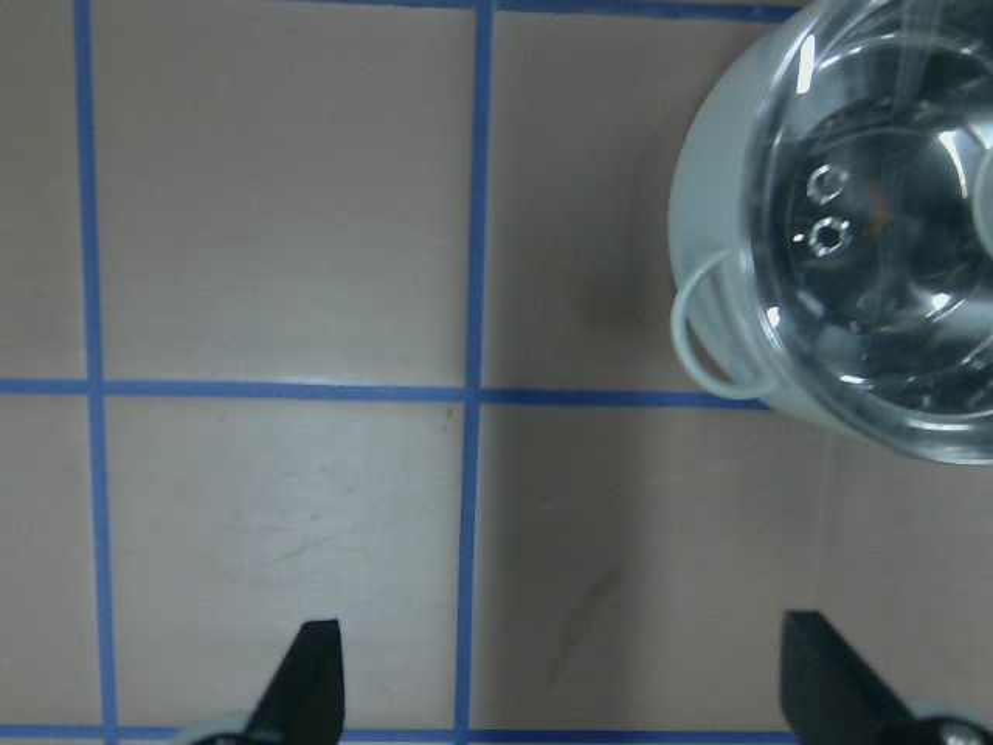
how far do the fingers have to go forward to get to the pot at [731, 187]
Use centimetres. 18.4 cm
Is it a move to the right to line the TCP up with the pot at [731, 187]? yes
